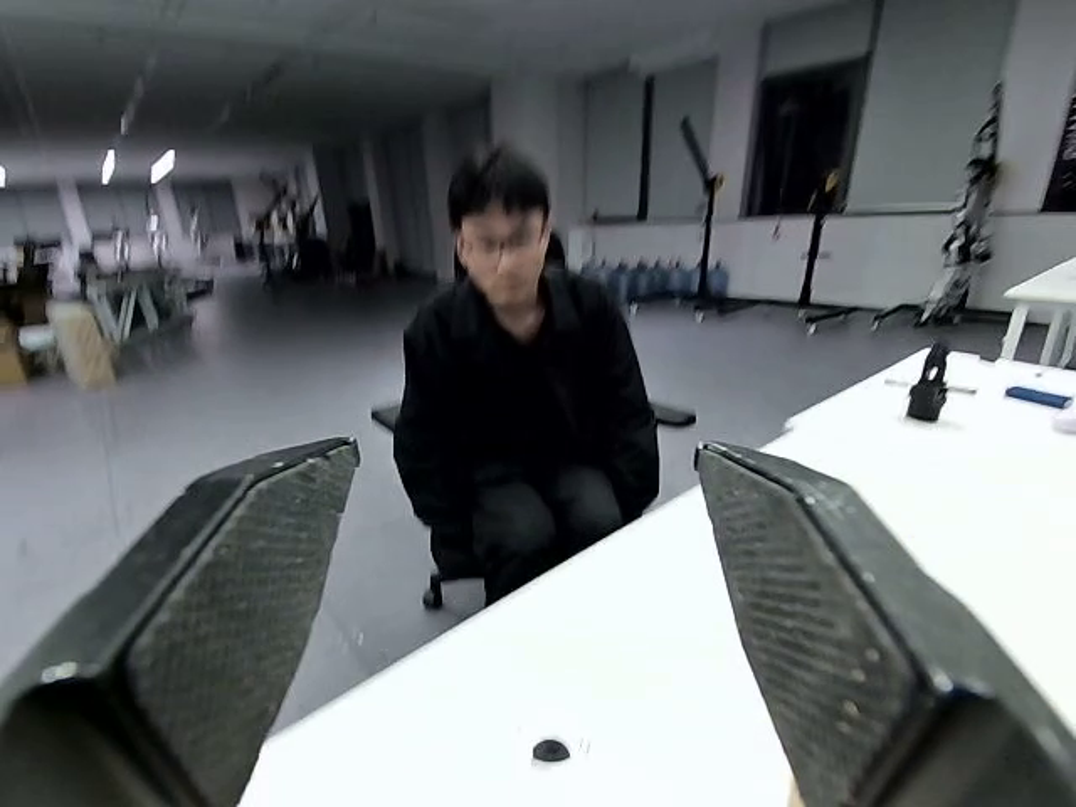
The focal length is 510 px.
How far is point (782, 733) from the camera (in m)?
0.07
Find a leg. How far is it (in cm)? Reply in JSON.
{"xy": [513, 520], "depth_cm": 91.8}
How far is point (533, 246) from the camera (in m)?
0.79
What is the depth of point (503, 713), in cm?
39.7
